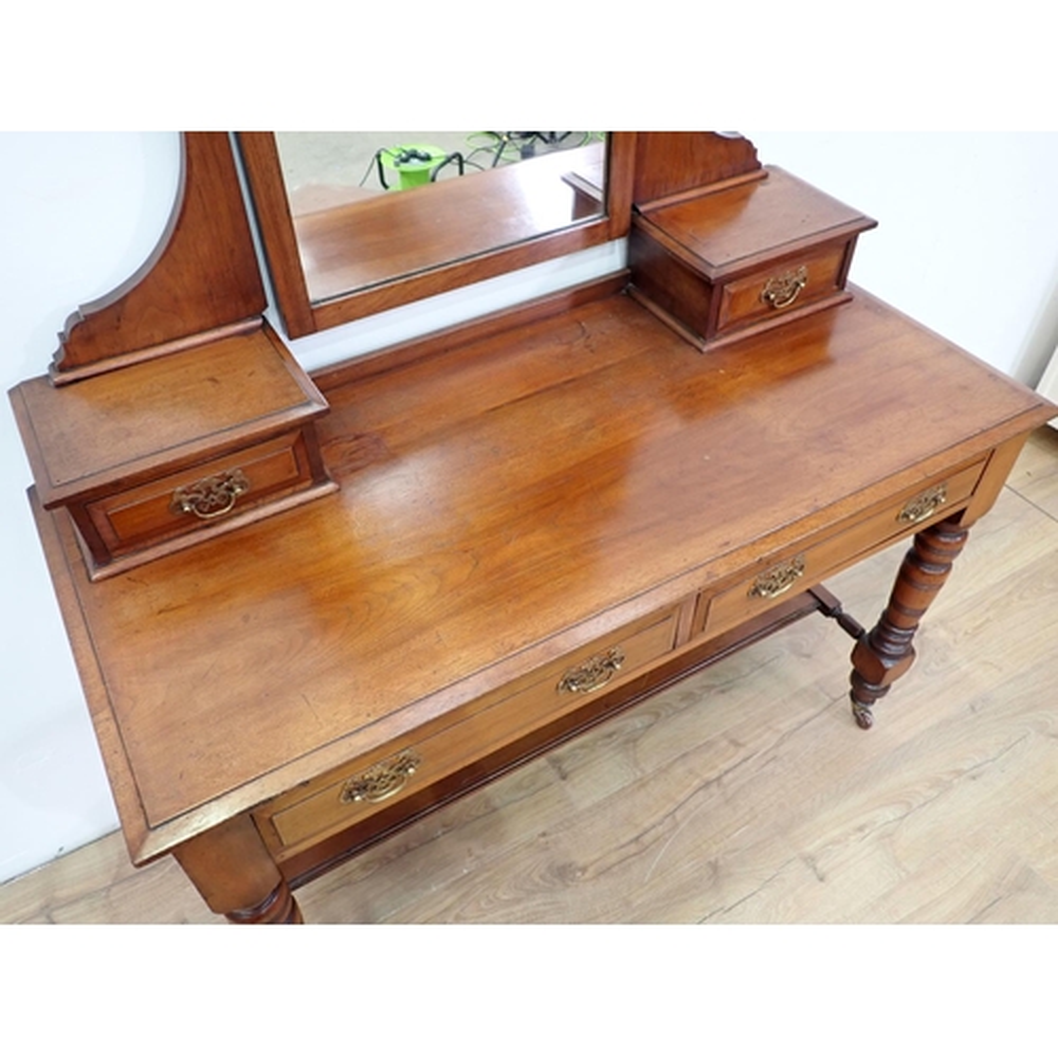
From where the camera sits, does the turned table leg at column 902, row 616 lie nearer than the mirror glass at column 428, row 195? no
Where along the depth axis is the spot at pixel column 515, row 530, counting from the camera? 1.21 m
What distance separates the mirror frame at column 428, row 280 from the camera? 1.34 m
